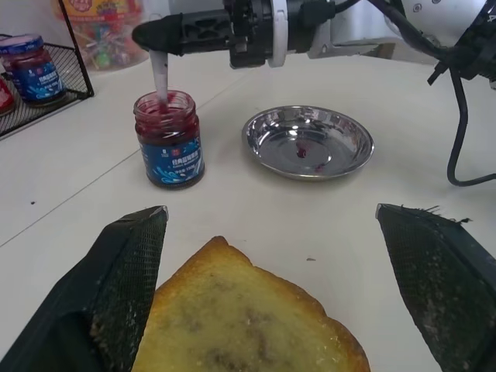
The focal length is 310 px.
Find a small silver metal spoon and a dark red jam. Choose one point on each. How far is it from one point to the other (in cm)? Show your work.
Small silver metal spoon: pixel (161, 77), depth ≈ 27.0 cm
Dark red jam: pixel (161, 115), depth ≈ 25.2 cm
Gap in the image plane ≈ 3.9 cm
Depth gap = 27.0 - 25.2 = 1.8 cm
Total distance = √(gap in the image plane² + depth gap²) = √(3.9² + 1.8²) = 4.3 cm
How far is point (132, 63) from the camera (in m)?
0.57
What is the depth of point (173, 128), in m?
0.26
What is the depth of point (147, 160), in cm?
28.4
